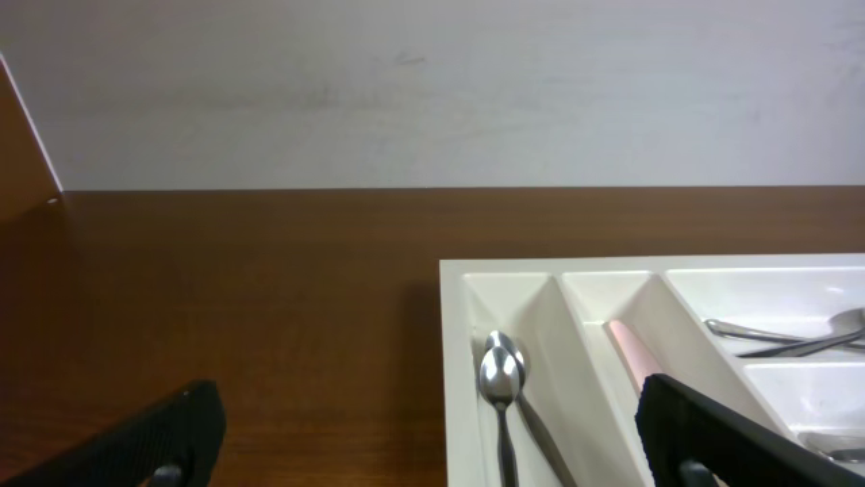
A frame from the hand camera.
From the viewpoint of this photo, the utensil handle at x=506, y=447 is 26.6 cm away.
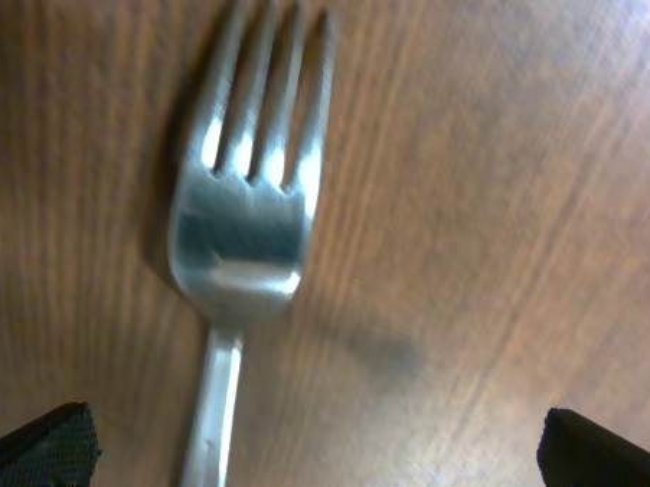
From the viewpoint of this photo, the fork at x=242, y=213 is 9.3 cm away.
